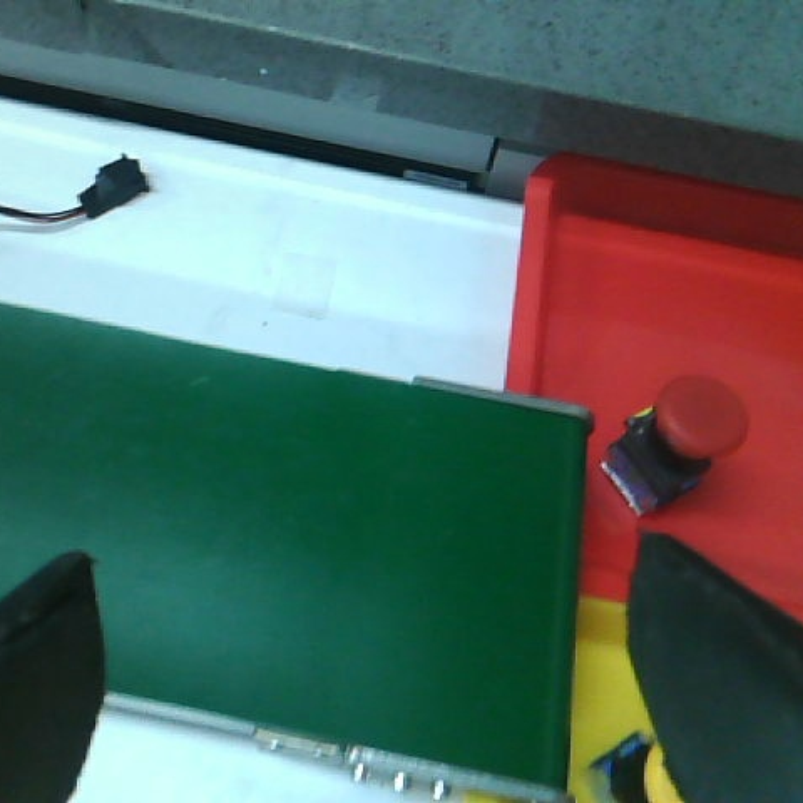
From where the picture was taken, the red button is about 13 inches away.
